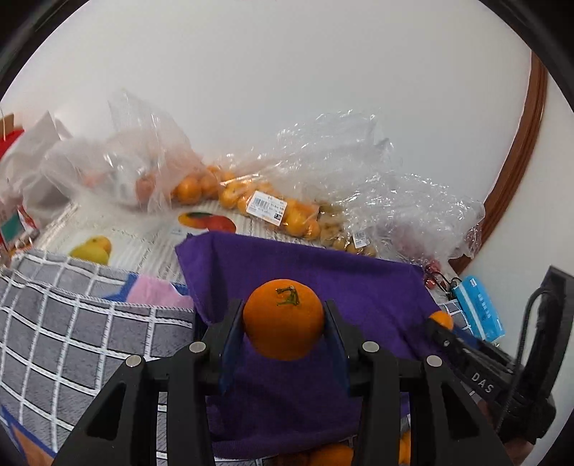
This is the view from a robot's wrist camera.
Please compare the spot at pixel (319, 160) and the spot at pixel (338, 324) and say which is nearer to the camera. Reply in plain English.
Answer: The spot at pixel (338, 324) is closest.
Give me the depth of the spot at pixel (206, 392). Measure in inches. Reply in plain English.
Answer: I'd say 2.5 in.
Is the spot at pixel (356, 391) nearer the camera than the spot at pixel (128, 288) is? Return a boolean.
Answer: True
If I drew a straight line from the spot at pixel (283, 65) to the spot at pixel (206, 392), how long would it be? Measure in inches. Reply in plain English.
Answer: roughly 15.9 in
